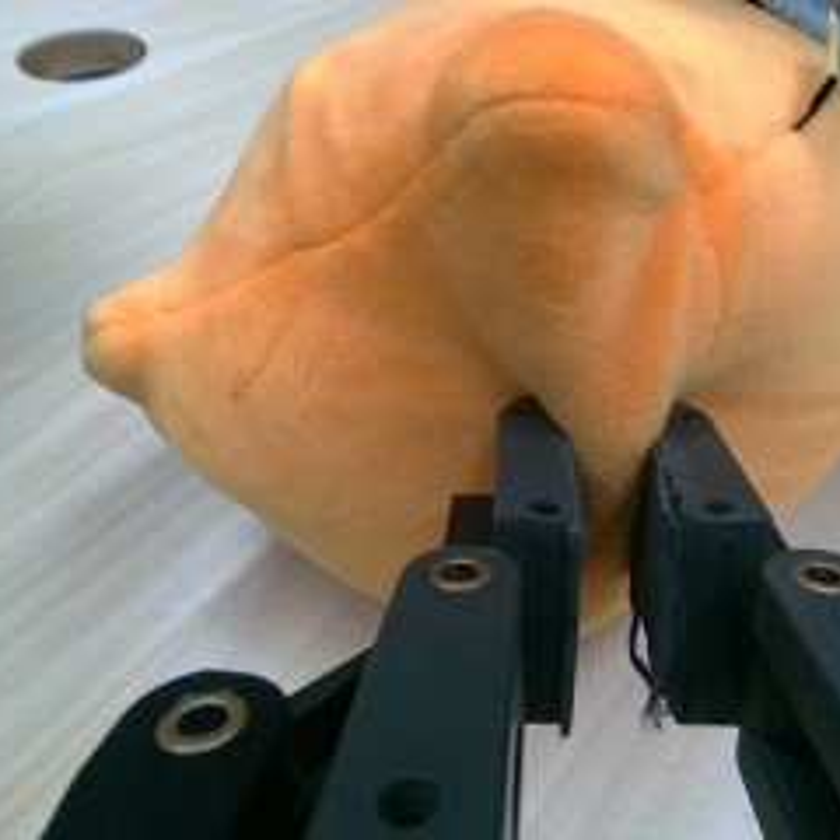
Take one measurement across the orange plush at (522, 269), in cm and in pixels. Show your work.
Physical span ~ 10.7 cm
Edges: (294, 73), (791, 499)
Span in the image = sqrt((791 - 294)**2 + (499 - 73)**2) = 655 px
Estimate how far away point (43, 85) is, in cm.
29.5
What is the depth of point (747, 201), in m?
0.10
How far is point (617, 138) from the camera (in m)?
0.09
